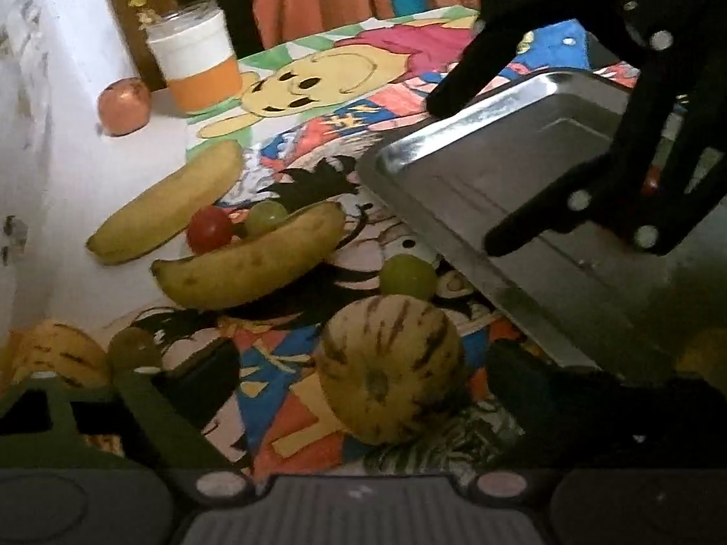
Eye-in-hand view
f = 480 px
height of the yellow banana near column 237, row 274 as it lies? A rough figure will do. About 3 centimetres
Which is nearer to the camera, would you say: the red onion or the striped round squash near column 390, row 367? The striped round squash
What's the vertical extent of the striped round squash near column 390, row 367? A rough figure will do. About 5 centimetres
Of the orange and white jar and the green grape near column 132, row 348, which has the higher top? The orange and white jar
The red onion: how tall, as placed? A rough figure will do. About 5 centimetres
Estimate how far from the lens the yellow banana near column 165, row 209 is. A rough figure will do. About 30 centimetres
